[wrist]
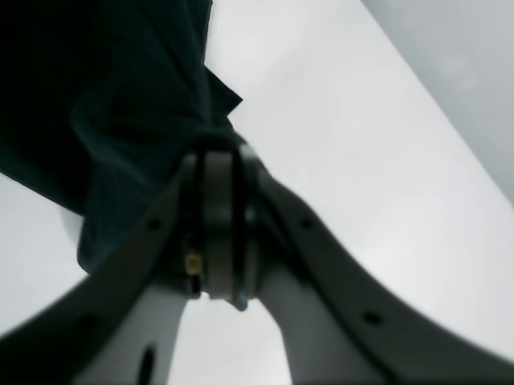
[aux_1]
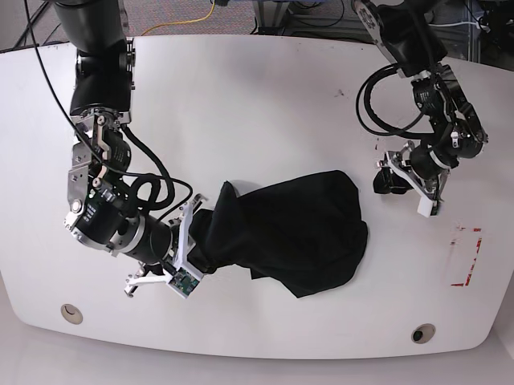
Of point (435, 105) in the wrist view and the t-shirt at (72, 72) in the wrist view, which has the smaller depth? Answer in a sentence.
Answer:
Of the two, point (435, 105) in the wrist view and the t-shirt at (72, 72) in the wrist view, the one nearest the camera is the t-shirt at (72, 72) in the wrist view.
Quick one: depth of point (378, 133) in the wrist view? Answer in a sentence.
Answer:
From the lens, point (378, 133) in the wrist view is about 443mm away.
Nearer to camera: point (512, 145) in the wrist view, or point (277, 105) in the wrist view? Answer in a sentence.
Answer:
Between point (512, 145) in the wrist view and point (277, 105) in the wrist view, the one that comes first in depth is point (277, 105) in the wrist view.
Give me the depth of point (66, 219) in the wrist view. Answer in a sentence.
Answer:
Judging by eye, point (66, 219) in the wrist view is 281mm from the camera.
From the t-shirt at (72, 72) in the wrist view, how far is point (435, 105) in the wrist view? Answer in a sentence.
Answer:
The t-shirt at (72, 72) in the wrist view and point (435, 105) in the wrist view are 437mm apart.
